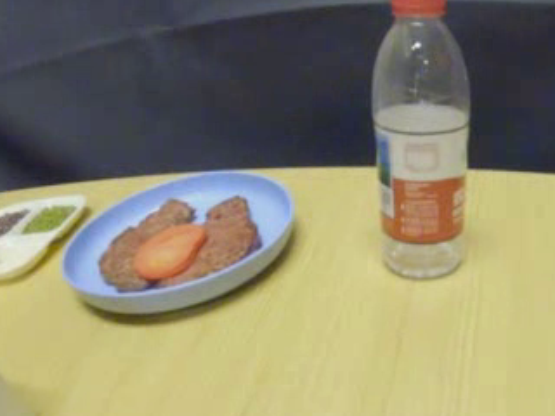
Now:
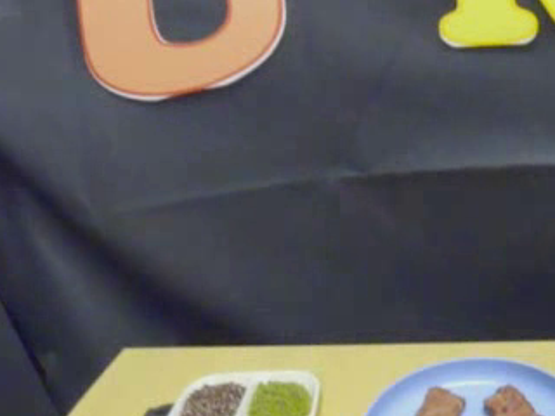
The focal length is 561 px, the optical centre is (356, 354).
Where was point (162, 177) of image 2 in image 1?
[12, 50]
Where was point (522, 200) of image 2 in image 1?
[321, 41]
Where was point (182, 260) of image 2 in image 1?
[27, 119]
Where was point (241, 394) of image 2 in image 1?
[25, 216]
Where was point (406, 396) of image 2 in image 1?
[141, 206]
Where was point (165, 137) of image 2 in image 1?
[15, 16]
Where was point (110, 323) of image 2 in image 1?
out of view
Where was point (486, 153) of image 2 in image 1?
[283, 0]
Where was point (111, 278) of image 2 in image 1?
out of view
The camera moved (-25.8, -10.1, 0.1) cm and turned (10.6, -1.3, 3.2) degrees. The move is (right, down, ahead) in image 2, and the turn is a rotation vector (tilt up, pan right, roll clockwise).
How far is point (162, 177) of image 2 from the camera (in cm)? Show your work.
Match in image 1: (12, 50)
Lens distortion: too large to triangulate
Depth by eye ≈ 66.1 cm
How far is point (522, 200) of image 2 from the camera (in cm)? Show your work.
Match in image 1: (321, 41)
Lens distortion: too large to triangulate
Depth by eye ≈ 65.2 cm
